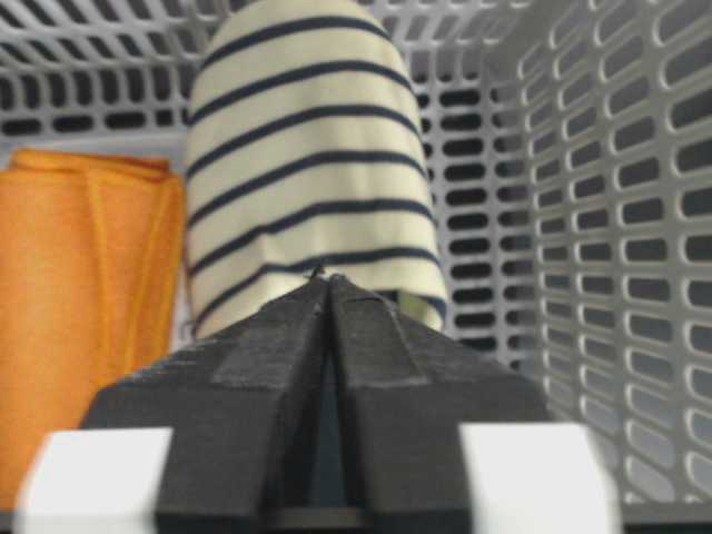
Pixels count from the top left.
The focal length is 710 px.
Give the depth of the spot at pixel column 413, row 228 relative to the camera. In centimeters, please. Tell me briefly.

Approximately 26.6 cm.

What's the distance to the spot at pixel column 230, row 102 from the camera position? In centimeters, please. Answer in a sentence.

That's 28.2 cm.

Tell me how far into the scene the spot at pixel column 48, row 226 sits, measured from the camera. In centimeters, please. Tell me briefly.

Close to 29.6 cm.

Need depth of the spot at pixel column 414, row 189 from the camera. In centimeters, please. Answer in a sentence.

Its depth is about 27.4 cm.

